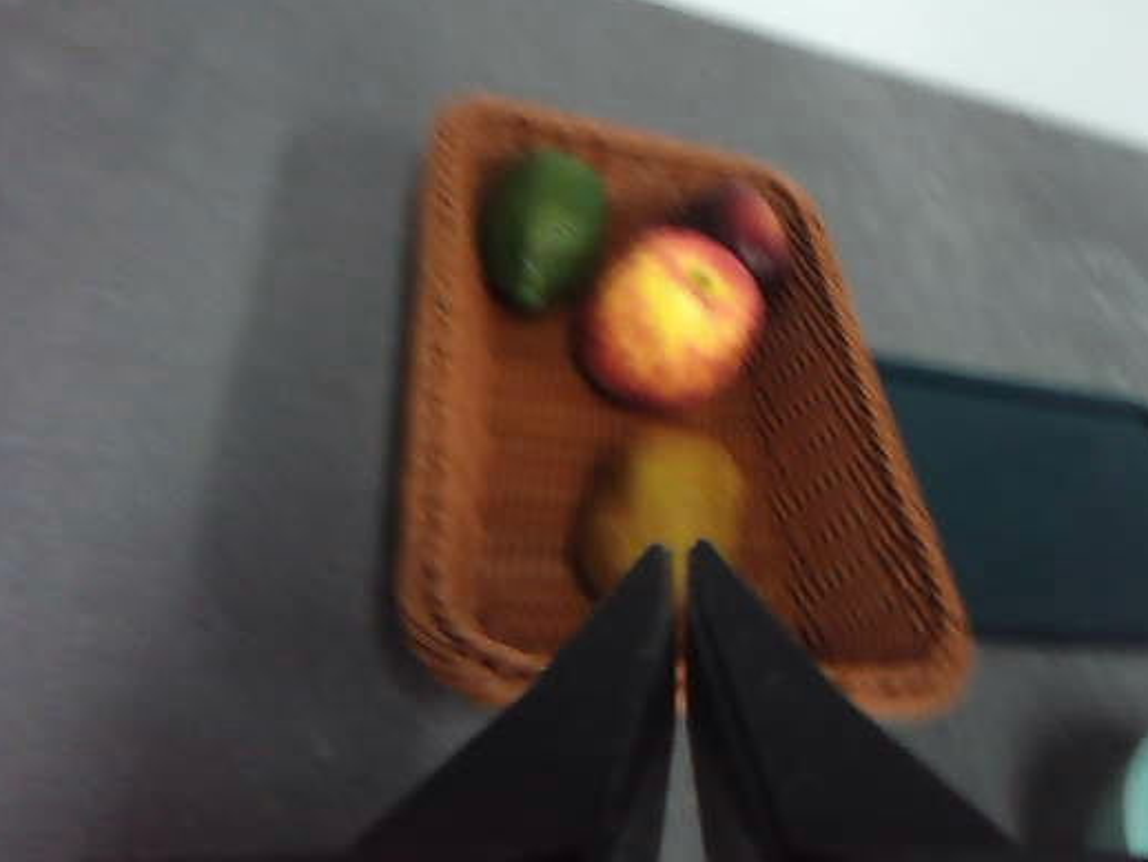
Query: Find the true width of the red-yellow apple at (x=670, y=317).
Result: About 7.2 centimeters
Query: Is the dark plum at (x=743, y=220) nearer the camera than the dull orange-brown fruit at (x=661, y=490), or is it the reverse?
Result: The dull orange-brown fruit
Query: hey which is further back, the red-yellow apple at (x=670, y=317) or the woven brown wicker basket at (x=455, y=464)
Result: The red-yellow apple
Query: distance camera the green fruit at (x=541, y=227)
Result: About 42.1 centimeters
